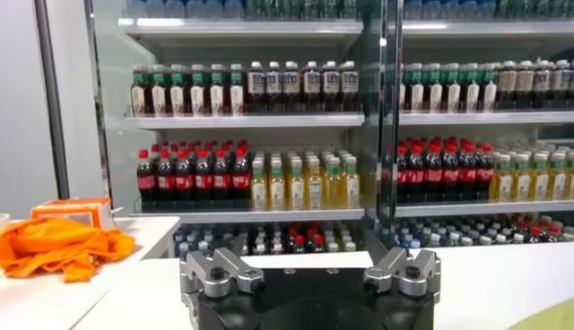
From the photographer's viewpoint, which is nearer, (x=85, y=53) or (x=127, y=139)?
(x=127, y=139)

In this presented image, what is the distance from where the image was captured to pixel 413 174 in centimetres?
115.7

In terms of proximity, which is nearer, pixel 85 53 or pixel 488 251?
pixel 488 251

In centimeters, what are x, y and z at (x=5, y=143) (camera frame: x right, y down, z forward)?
(-153.3, -14.4, 159.7)

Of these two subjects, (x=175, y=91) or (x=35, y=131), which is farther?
(x=35, y=131)

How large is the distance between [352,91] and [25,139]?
68.80 inches

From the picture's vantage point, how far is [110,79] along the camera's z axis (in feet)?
3.329

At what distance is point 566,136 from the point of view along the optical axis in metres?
1.373

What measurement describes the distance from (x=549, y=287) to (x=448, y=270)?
149mm

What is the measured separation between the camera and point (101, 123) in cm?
95.9

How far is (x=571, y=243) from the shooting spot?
65.4cm

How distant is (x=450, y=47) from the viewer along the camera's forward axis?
1.332m

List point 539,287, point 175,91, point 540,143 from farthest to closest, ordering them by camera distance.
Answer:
1. point 540,143
2. point 175,91
3. point 539,287

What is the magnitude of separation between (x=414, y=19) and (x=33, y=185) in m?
2.078

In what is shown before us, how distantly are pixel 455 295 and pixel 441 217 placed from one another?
3.342 feet

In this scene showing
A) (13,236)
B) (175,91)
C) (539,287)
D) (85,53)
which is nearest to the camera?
(539,287)

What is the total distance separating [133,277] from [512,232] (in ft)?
4.780

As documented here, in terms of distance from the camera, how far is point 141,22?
3.532ft

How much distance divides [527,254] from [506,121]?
0.714m

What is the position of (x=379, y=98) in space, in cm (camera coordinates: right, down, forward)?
(31.2, -24.0, 99.3)

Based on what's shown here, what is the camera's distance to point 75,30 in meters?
1.546

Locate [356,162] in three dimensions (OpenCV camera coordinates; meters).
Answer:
(0.285, -0.028, 1.216)

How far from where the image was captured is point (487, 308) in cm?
44.3
